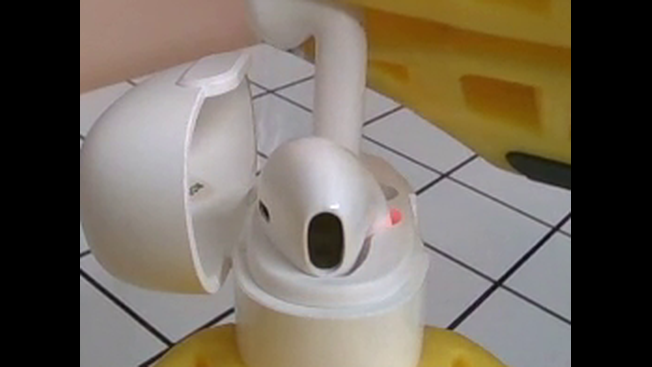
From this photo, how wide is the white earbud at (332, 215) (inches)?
0.5
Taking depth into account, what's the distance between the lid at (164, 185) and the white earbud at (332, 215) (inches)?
0.6
